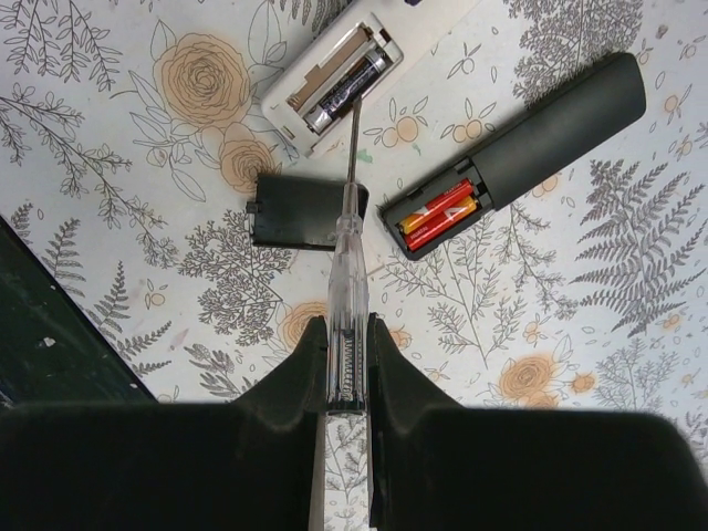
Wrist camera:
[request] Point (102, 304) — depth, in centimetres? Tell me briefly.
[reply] I'd estimate 23.3 centimeters.
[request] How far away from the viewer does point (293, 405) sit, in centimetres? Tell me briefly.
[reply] It's 7.5 centimeters away.
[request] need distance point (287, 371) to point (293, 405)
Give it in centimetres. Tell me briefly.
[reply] 2.1 centimeters or so.
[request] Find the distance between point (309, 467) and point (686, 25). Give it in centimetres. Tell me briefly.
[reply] About 29.2 centimeters, straight-line.
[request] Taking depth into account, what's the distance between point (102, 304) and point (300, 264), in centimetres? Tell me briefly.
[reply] Roughly 10.8 centimeters in a straight line.
